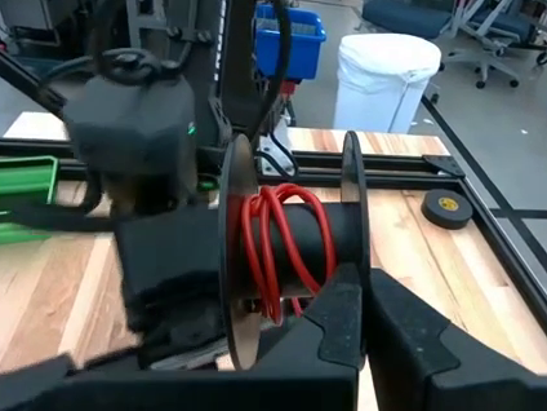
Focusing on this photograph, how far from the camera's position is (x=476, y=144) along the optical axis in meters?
2.451

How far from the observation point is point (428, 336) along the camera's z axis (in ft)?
0.215

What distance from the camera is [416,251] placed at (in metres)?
0.562

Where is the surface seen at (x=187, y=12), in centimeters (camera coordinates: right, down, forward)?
(-6.0, -13.8, 30.8)

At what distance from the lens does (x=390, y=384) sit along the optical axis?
0.075 meters

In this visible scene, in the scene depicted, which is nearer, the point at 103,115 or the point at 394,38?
the point at 103,115

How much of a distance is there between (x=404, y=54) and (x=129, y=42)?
5.031ft

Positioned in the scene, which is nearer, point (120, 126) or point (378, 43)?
point (120, 126)

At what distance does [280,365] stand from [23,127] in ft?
2.517

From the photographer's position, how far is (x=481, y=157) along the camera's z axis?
2330 millimetres

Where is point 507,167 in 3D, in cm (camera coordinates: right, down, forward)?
(135.5, -22.1, 226.6)

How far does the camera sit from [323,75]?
2.880 metres

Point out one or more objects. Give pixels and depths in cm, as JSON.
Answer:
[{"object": "small black reel", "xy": [280, 255], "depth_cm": 12.6}]

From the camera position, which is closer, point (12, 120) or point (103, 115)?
point (103, 115)

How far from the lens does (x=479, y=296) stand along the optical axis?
1.657 ft

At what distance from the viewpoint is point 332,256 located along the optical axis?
0.122m

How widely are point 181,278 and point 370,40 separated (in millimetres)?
1760

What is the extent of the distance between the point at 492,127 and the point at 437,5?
874 millimetres
